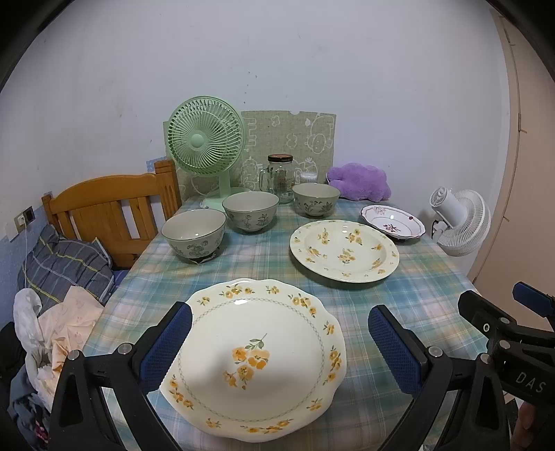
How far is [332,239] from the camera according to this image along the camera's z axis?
448mm

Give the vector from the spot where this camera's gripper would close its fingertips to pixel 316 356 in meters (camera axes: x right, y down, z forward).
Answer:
(0.042, 0.098, 0.087)

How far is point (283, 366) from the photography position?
0.703 ft

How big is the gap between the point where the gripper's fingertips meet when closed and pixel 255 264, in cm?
26.2

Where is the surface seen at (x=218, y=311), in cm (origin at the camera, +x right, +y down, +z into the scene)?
(-8.4, 9.6, 27.6)

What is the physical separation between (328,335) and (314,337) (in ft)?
0.064

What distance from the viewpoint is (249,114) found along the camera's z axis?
611mm

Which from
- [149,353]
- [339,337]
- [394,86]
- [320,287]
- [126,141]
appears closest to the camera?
[149,353]

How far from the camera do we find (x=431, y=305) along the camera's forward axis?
0.287m

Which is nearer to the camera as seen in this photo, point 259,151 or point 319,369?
point 319,369

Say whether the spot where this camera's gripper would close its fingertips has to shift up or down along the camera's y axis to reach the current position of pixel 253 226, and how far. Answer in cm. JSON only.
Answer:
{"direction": "up", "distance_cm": 6.7}

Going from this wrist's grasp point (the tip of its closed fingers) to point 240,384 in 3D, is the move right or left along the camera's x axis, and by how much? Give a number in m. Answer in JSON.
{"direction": "left", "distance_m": 0.043}

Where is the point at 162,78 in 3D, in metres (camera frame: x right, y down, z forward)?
(-0.413, -0.573, 0.499)

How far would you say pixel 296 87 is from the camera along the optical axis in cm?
56.4

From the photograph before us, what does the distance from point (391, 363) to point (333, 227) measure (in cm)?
39.9

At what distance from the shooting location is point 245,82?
1.799 ft

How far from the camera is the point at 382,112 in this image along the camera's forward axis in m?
0.601

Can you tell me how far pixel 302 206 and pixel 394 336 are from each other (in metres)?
0.470

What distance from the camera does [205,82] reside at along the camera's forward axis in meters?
0.533

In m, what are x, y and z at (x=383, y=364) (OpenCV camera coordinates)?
(0.131, 0.154, 0.213)

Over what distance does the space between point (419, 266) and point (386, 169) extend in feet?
1.612

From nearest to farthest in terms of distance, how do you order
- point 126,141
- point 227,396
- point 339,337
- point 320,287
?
point 227,396
point 339,337
point 320,287
point 126,141

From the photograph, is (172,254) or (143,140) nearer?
(172,254)

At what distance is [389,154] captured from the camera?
0.686 meters

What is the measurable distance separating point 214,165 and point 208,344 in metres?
0.426

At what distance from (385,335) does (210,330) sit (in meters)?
0.228
